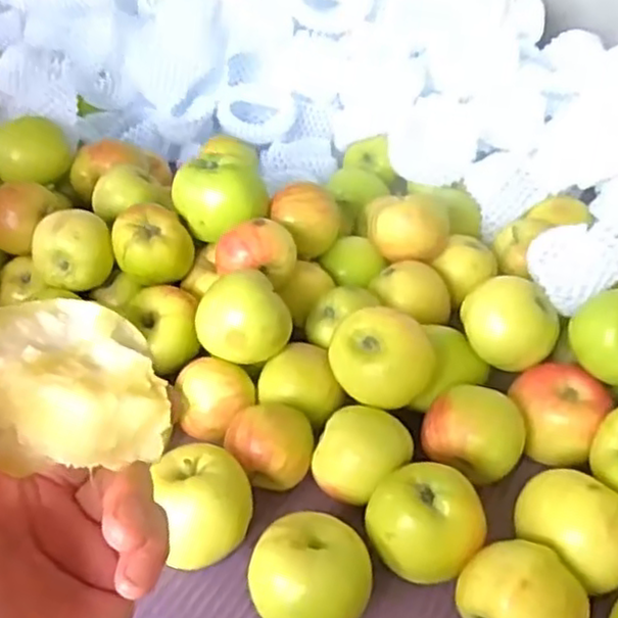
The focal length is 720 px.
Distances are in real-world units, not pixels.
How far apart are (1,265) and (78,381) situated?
42.5cm

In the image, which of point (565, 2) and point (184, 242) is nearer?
point (184, 242)

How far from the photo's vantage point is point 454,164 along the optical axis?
0.67 meters

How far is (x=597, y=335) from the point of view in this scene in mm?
470

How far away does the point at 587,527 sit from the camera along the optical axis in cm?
40.4

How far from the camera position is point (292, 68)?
0.73 metres

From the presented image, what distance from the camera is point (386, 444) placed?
1.478 ft

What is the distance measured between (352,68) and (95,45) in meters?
0.26

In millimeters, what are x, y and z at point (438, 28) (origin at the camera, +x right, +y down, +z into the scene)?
(129, -283, 746)

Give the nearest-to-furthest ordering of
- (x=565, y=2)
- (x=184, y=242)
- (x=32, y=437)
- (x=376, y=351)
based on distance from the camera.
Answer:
1. (x=32, y=437)
2. (x=376, y=351)
3. (x=184, y=242)
4. (x=565, y=2)

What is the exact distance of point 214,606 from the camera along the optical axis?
41.4 centimetres

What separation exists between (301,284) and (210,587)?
234 mm

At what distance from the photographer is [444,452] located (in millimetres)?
454

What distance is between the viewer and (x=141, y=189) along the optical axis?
1.959 ft

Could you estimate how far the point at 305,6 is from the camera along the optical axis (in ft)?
2.44

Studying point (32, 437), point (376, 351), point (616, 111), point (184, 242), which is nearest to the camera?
point (32, 437)

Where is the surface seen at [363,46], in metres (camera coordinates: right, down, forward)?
(0.054, -0.266, 0.744)

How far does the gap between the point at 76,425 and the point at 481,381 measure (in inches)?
14.29

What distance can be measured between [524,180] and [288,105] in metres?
0.24

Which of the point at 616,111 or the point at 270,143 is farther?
the point at 270,143

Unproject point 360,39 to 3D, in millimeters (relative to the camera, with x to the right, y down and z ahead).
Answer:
(51, -274, 744)

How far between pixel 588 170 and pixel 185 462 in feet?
1.46

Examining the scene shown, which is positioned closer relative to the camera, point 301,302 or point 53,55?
point 301,302
